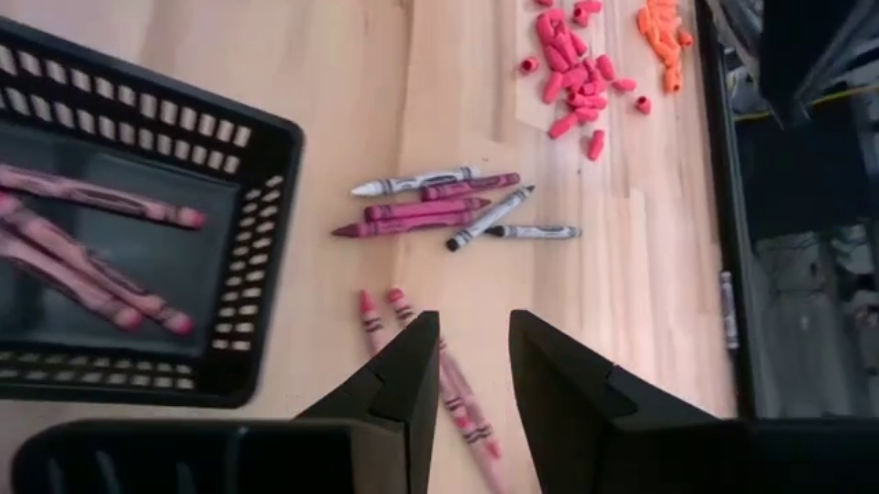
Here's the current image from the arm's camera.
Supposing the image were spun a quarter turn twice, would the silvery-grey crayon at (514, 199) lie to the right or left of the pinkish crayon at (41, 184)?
left
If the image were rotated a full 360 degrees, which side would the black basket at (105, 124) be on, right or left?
left
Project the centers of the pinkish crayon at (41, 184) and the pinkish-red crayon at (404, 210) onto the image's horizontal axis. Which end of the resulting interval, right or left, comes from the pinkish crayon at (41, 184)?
left
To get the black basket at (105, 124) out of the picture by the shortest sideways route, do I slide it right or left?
left
